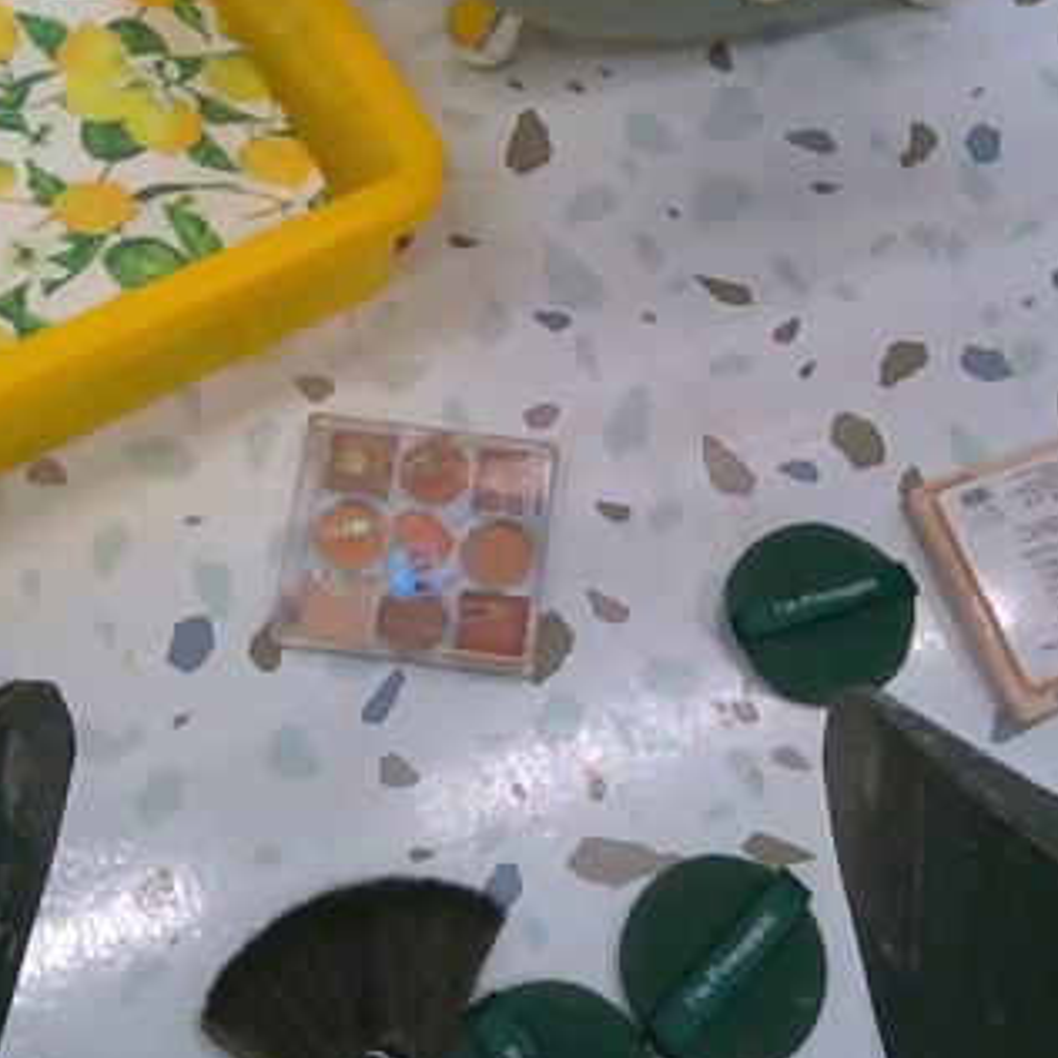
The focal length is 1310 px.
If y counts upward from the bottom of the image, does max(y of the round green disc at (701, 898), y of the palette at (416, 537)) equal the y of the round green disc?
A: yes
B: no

B

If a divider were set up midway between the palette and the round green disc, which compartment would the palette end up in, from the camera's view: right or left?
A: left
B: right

A

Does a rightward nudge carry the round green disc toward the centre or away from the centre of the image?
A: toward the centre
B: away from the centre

B

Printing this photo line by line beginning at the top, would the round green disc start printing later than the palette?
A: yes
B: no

A

